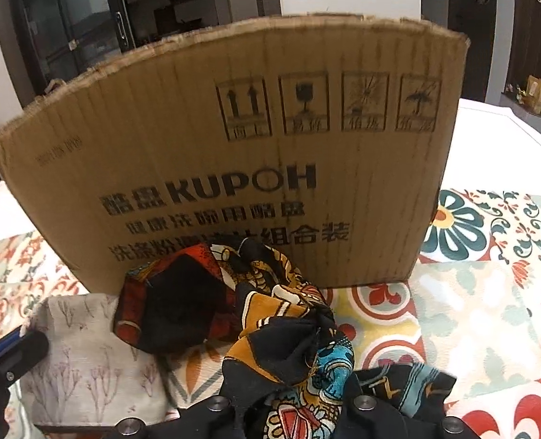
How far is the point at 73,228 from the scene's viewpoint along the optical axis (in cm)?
13.8

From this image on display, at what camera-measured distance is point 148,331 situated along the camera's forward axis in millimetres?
134

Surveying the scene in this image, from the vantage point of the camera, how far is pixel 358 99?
9.6 cm

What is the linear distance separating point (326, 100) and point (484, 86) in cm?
287.2

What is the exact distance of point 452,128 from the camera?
10.0 cm

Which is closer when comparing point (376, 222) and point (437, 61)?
point (437, 61)

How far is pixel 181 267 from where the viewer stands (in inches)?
4.96

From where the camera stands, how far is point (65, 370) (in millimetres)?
120

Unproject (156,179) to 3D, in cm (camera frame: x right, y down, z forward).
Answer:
(-4.9, -1.8, 12.0)

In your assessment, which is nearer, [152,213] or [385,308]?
[152,213]

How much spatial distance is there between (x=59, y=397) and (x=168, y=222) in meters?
0.118

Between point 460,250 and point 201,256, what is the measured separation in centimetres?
18.4

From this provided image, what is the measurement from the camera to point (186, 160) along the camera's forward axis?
11.4 centimetres

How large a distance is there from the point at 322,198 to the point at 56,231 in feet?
0.489

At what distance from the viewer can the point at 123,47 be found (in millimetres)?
1155

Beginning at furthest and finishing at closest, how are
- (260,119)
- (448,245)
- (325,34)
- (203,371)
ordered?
(448,245), (203,371), (260,119), (325,34)

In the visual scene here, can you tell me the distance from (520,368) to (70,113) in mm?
268

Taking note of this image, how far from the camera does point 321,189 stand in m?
0.123

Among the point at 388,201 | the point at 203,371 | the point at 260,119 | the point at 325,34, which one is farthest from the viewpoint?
the point at 203,371

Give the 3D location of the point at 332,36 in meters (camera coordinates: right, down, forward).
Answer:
(0.019, -0.061, 0.081)

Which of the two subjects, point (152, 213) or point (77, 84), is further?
point (152, 213)

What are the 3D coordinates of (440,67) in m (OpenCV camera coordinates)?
(0.059, -0.059, 0.083)

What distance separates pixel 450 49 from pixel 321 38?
0.046 metres
